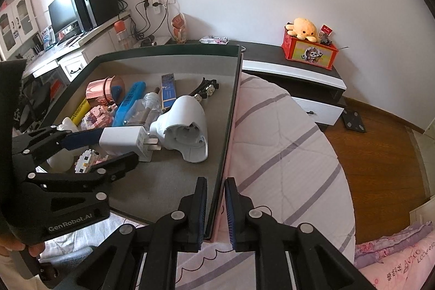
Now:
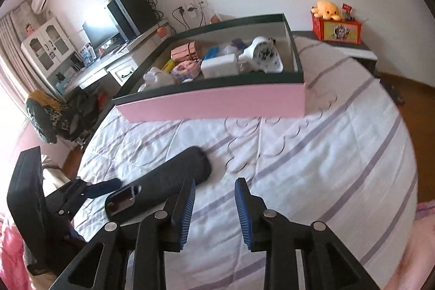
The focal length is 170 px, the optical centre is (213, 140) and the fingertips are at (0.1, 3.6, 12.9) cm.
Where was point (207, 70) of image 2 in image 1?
[107, 146]
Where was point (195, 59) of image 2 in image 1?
[109, 105]
